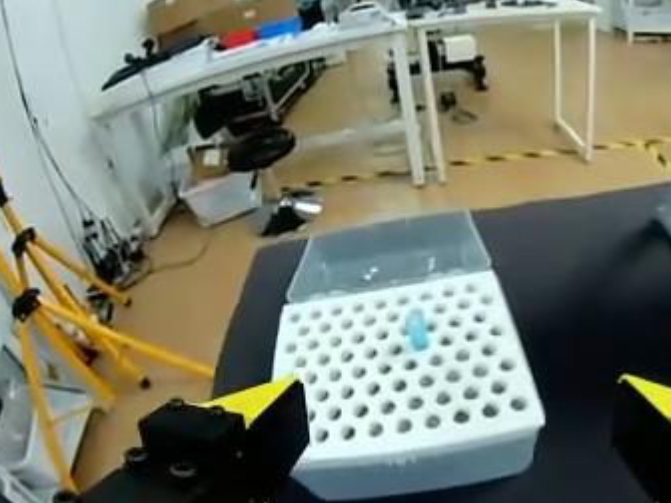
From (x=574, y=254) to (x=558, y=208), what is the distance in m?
0.067

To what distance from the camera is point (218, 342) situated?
4.869 feet

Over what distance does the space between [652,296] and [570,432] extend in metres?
0.130

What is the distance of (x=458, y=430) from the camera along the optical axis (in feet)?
0.542

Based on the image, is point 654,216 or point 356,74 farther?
point 356,74

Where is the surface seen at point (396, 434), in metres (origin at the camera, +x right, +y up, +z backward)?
(0.023, -0.080, -0.172)

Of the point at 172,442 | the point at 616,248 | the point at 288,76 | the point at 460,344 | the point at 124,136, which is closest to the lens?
the point at 172,442

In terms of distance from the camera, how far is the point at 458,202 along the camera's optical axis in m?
1.732

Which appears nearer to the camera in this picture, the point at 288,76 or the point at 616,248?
the point at 616,248

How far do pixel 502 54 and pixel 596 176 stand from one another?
7.515ft

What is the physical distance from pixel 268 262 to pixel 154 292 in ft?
5.322

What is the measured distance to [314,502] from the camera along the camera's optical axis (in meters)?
0.219

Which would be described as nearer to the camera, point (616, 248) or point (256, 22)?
point (616, 248)

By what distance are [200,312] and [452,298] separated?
5.111 feet

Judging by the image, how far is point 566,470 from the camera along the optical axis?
185 mm

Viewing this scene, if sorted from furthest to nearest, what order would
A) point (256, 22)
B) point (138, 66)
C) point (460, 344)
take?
1. point (256, 22)
2. point (138, 66)
3. point (460, 344)

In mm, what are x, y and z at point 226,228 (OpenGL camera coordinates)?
(-548, 106, -2072)

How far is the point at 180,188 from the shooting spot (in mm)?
2028

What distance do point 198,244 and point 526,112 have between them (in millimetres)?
1993

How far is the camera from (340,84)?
353.7 centimetres

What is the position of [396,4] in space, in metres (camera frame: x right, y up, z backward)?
(0.605, 3.145, -4.758)

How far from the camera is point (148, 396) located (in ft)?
4.510

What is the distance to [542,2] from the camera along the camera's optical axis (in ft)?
4.703
